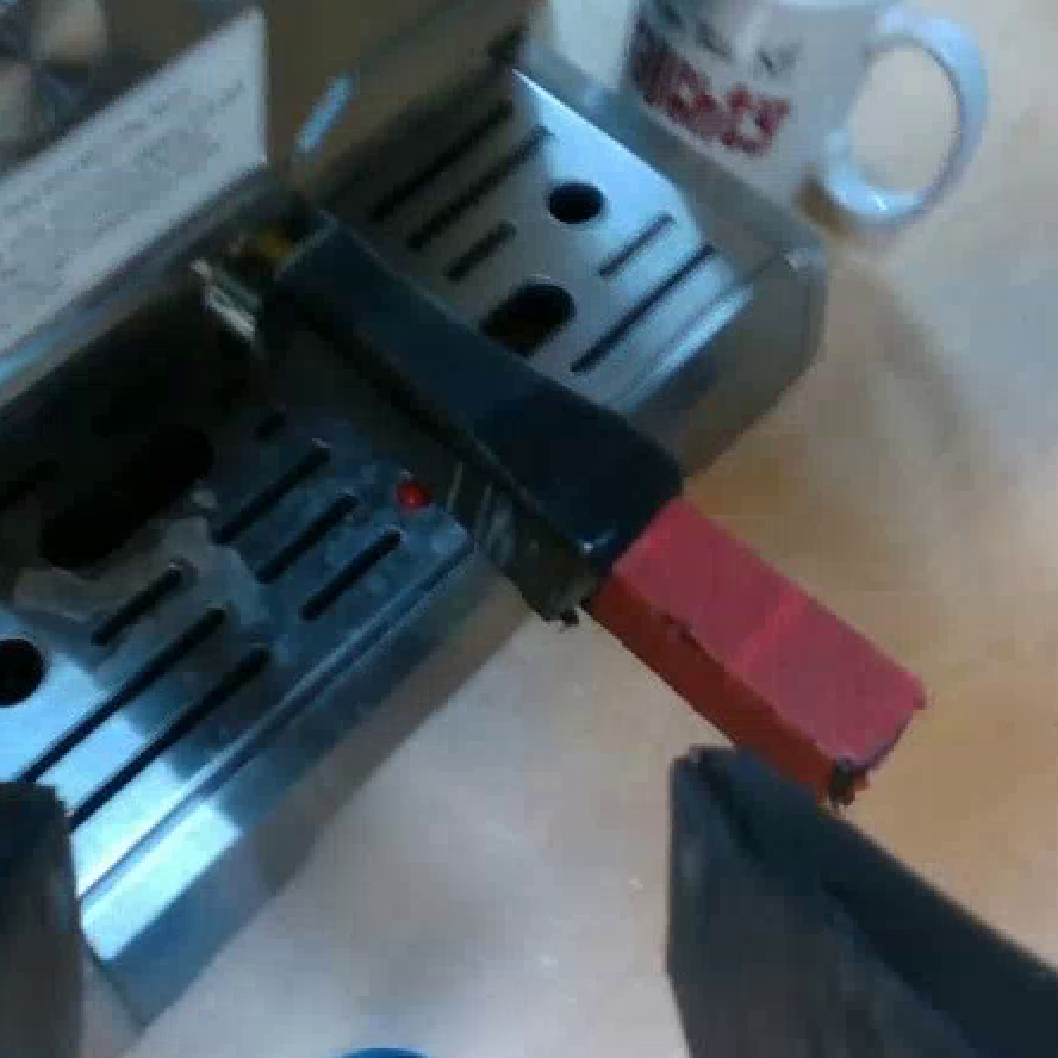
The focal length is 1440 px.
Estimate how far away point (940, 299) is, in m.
0.506
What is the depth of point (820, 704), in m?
0.209
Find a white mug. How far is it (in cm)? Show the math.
Pixel: (758, 39)
Opposite edges: (625, 84), (985, 84)
Size in the image = 985 - 625 = 360 px
Physical size ≈ 11.2 cm
Depth = focal length · physical size / size in the image = 1440 · 11.2 / 360 = 44.8 cm
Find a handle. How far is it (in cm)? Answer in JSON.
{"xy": [875, 206], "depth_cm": 50.1}
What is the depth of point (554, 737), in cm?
41.5
